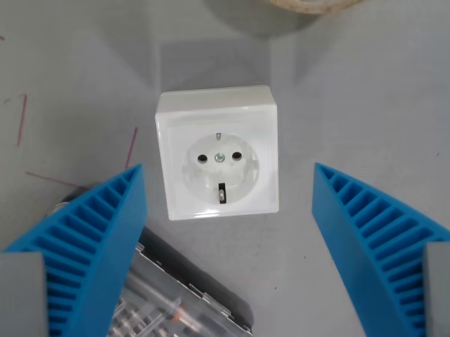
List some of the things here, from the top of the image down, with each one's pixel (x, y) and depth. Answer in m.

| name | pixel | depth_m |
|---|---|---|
| white power socket | [219, 147] | 0.229 |
| clear plastic box | [152, 302] | 0.290 |

